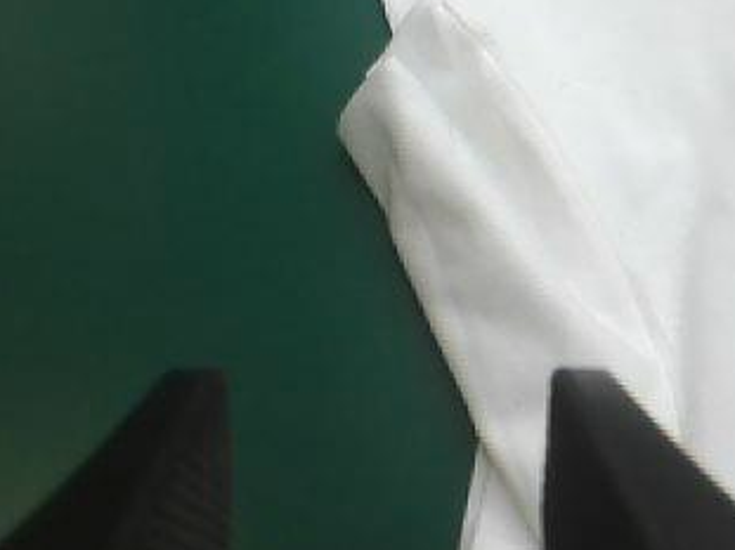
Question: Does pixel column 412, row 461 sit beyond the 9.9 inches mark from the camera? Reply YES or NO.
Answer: YES

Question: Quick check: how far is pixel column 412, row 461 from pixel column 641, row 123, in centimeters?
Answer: Around 12.0 centimeters, point to point.

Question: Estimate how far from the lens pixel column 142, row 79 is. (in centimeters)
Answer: It's roughly 37.2 centimeters from the lens.

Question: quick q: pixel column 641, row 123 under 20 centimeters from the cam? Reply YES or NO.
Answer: NO

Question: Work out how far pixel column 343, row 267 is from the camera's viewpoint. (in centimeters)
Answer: Estimated at 35.3 centimeters.

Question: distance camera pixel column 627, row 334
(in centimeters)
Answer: Around 33.5 centimeters.

